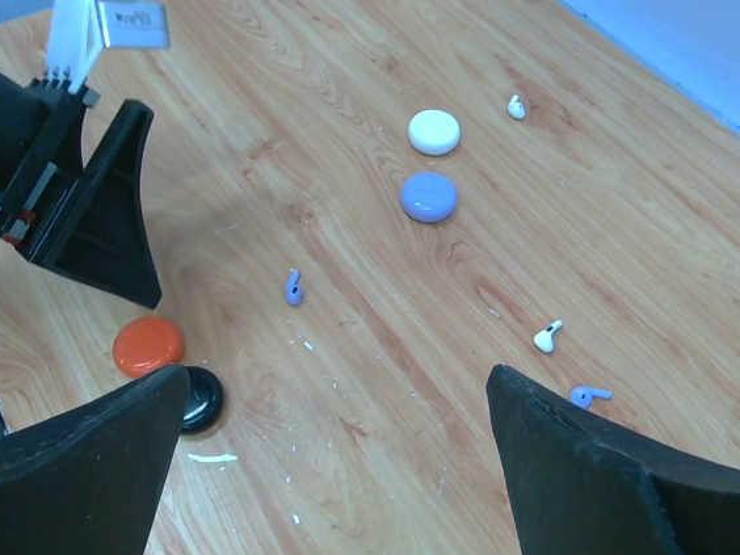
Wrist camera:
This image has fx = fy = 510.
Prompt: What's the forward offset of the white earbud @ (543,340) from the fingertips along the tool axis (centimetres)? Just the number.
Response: 15.8

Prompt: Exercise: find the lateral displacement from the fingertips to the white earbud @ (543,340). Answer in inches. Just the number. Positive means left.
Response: -5.9

